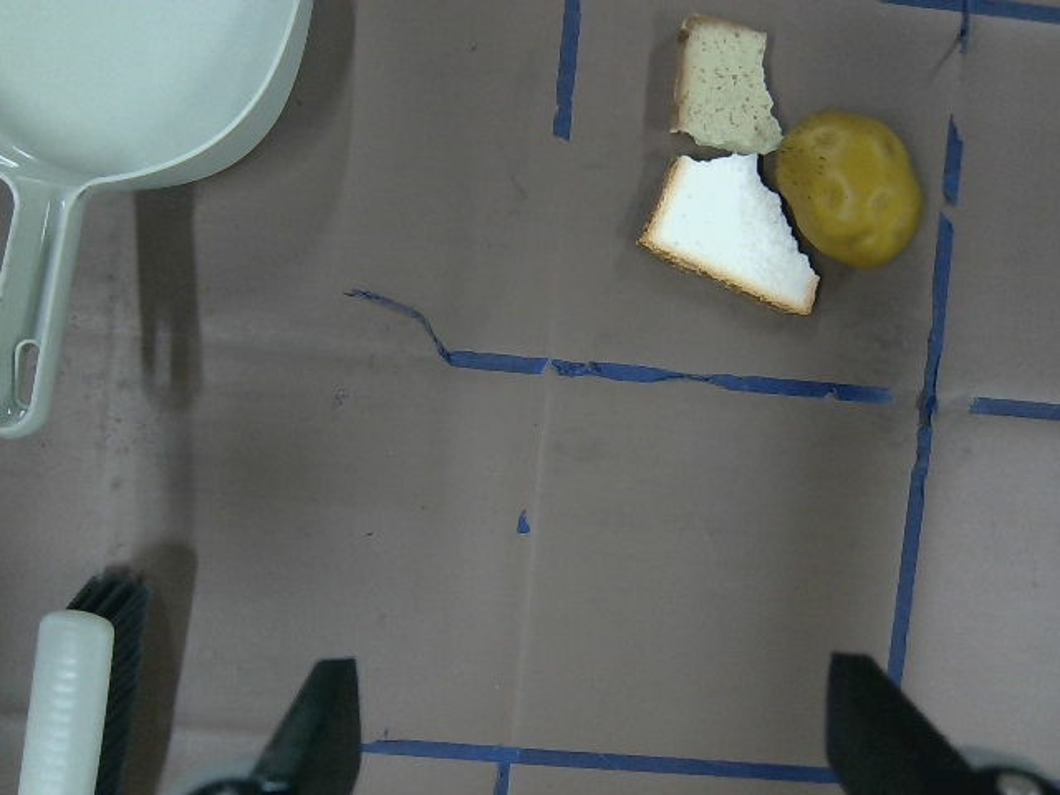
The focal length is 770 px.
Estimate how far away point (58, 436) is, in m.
0.453
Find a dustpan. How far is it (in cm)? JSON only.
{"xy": [130, 95], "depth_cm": 44.2}
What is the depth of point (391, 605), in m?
0.465
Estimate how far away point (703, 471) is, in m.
0.467
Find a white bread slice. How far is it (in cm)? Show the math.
Position in the image: (719, 224)
Endpoints: (722, 281), (761, 185)
Span in the image = √((761 - 722)² + (281 - 185)²) = 104 px
Real span ≈ 6.0 cm
Distance from the camera = focal length × real span / span in the image = 770 × 6.0 / 104 = 44.4 cm
